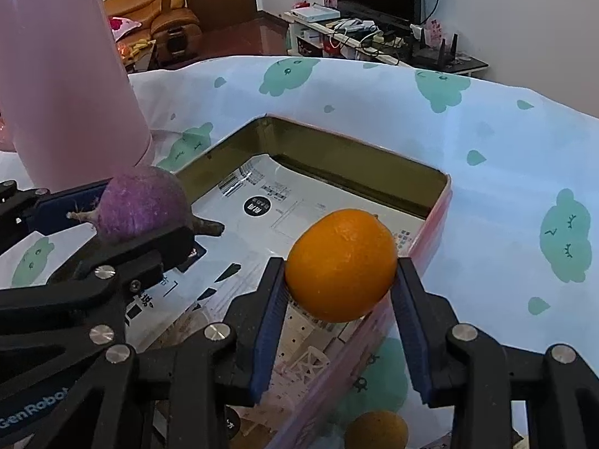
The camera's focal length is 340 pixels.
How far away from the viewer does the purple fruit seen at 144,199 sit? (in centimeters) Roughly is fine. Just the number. 12
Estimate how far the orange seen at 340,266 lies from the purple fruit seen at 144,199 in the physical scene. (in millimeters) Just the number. 86
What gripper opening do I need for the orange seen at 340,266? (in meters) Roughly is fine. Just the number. 0.04
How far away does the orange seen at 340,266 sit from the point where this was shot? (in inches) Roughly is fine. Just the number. 4
